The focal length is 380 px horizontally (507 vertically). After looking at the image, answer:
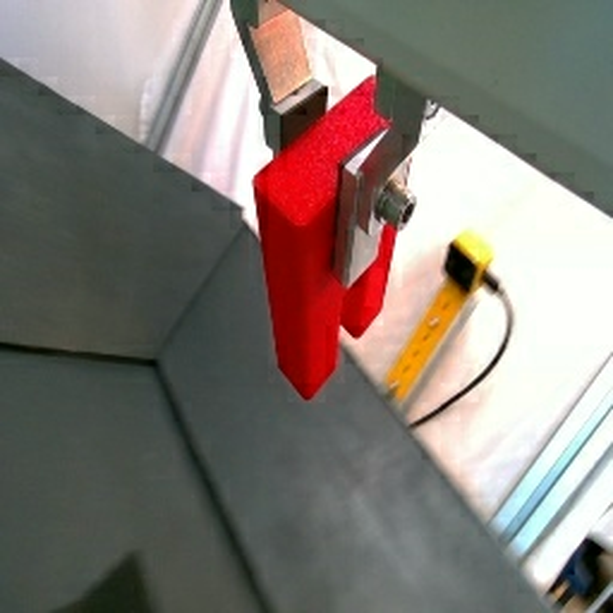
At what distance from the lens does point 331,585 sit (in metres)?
0.34

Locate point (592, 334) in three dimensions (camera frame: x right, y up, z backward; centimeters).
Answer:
(33.0, -2.1, -41.8)

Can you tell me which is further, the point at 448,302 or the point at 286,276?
the point at 448,302

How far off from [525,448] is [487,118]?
0.45 m

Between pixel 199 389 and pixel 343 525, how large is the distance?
0.666ft

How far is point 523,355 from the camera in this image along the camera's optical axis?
1.481 feet

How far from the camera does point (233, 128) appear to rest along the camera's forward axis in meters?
0.82

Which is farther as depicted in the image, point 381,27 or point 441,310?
point 441,310

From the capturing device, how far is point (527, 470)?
1.372ft

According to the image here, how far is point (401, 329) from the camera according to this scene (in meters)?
0.54

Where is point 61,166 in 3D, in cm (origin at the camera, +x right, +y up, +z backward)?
(-25.4, 11.4, -39.5)

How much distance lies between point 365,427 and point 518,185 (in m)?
0.32

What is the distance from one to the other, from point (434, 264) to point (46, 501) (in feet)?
1.59

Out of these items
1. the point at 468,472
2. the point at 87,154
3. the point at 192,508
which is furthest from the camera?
the point at 468,472

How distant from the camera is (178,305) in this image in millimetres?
505

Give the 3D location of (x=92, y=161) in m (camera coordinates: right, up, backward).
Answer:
(-0.235, 0.125, -0.421)

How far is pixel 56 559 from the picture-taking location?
0.26 m

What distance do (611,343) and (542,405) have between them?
0.09m

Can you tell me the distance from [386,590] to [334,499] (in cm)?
7.7

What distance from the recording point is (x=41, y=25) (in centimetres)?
73.9

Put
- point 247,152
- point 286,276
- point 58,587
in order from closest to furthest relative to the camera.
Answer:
point 286,276, point 58,587, point 247,152

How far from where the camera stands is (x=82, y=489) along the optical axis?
30.9 cm

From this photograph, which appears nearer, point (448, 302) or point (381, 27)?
point (381, 27)
